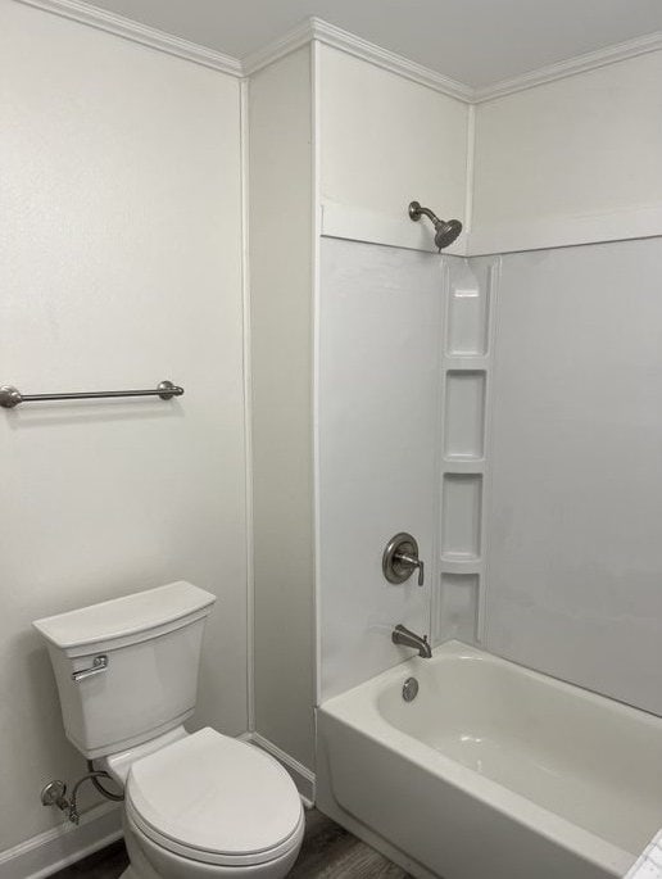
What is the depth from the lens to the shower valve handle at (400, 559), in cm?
231.8
